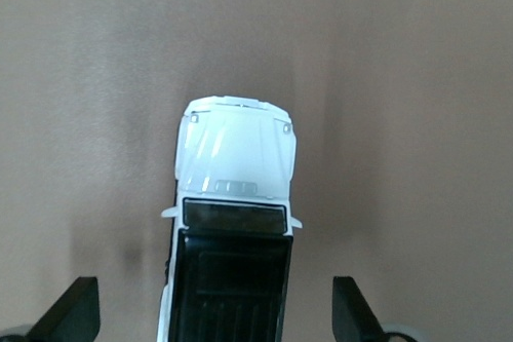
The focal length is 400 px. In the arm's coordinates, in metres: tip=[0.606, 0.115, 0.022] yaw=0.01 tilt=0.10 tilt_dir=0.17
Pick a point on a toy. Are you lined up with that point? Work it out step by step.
Toy: pixel (233, 233)
Going straight down, the gripper lands at: (216, 285)
Error right in the picture ≈ 0.006 m
Error up in the picture ≈ 0.028 m
Picture right, in the arm's axes = (cos(yaw), sin(yaw)) = (cos(0.01), sin(0.01)) = (1.000, 0.010)
Picture up, in the arm's axes = (-sin(yaw), cos(yaw)) = (-0.010, 1.000)
Move = error right × picture right + error up × picture up = 0.006 × (1.000, 0.010) + 0.028 × (-0.010, 1.000) = (0.006, 0.028) m
New position = tip + move = (0.606, 0.115) + (0.006, 0.028) = (0.612, 0.143) m
Distance to move = √(0.006² + 0.028²) = 0.029 m
Lined up (within 0.02 m)? 0.029 ≥ 0.02, so no
